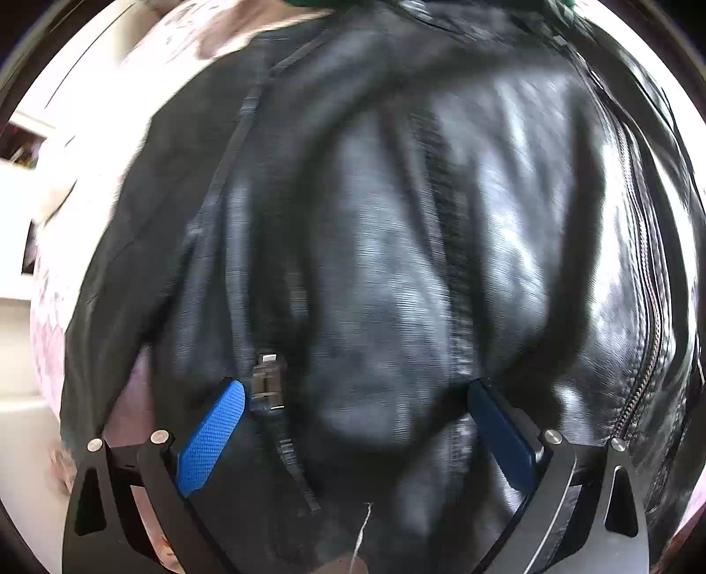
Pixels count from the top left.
The camera's distance to the spot at column 376, row 72 comes out to 10.5cm.
The distance between the lens and the spot at column 155, row 317 is 11.9cm.
Given the spot at column 185, row 95 and the spot at column 536, row 142, the farther one from the lens is the spot at column 185, row 95.
The spot at column 359, row 393 has a depth from the camera of 10.4cm.
The range from the camera to the spot at column 357, row 296 is 10.4cm.
The spot at column 359, row 393 lies at a distance from the spot at column 289, row 150 of about 11.2cm.
The spot at column 185, row 95 and the spot at column 155, row 317 sit about 16.6cm from each other.
In camera coordinates, the spot at column 289, row 150 has a depth of 11.2cm.
